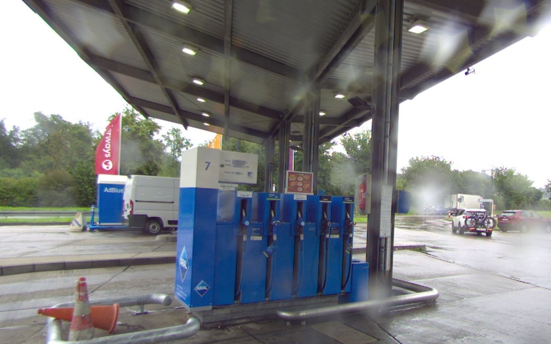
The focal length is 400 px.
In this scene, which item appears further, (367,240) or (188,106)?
(188,106)

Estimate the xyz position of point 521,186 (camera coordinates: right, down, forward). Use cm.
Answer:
(4797, 251, 7492)

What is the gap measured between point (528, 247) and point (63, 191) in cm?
3880

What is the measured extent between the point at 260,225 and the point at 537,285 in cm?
549

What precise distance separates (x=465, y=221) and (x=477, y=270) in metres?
15.4

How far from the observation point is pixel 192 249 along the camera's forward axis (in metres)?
4.65

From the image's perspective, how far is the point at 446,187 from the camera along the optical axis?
76174 mm

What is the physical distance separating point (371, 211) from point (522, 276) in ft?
14.4

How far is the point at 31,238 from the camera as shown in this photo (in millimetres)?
14123

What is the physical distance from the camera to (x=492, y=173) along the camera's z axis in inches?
2933

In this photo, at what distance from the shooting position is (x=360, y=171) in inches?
250

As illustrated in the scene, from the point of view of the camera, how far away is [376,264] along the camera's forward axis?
6.21 meters

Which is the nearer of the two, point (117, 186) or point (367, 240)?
point (367, 240)

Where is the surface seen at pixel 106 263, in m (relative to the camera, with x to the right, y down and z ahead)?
(-3.64, 1.92, 9.03)

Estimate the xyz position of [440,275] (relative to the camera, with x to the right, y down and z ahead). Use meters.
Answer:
(3.36, 2.01, 7.84)

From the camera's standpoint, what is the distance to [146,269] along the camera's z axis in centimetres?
865

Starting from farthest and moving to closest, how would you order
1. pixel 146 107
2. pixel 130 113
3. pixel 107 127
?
pixel 130 113 > pixel 107 127 > pixel 146 107

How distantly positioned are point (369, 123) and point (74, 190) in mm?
40324

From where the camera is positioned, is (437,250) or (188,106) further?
(188,106)

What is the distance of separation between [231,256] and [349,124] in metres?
17.3

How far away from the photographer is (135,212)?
17.3 metres

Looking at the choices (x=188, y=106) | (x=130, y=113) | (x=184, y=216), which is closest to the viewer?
(x=184, y=216)

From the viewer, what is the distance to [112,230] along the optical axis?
19304mm
